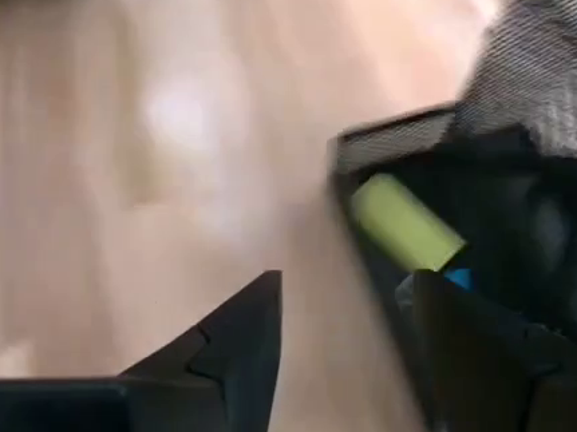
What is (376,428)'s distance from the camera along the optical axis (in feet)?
0.513

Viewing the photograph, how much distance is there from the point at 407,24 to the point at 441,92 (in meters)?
0.051

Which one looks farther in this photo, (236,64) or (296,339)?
(236,64)

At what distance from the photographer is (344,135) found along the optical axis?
6.73 inches

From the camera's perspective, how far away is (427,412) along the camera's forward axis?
158mm

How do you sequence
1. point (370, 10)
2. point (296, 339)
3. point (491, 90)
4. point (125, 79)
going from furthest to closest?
1. point (370, 10)
2. point (125, 79)
3. point (296, 339)
4. point (491, 90)

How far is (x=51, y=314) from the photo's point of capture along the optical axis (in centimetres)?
17.6

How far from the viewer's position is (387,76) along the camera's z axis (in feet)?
0.747

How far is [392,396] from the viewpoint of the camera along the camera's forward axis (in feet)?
0.527

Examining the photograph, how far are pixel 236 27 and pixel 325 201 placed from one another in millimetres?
118

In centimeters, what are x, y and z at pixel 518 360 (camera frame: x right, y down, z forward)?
(3.4, 2.1, 6.2)

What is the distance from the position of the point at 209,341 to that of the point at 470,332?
0.045m

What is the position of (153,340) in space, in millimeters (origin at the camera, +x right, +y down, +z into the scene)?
(-52, 48, 172)

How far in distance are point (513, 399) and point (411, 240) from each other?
117 millimetres

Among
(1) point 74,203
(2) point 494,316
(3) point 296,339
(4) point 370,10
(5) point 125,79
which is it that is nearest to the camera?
(2) point 494,316

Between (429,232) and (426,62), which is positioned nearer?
(429,232)

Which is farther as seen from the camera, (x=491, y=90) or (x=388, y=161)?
(x=388, y=161)

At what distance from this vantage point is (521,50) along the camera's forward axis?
0.428 ft

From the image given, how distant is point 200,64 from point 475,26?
15.8 centimetres

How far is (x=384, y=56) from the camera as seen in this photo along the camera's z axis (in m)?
0.234

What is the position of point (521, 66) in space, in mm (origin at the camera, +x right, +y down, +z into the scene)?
(75, -49, 135)

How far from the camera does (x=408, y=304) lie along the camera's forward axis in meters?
0.173

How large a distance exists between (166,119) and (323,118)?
7.7cm
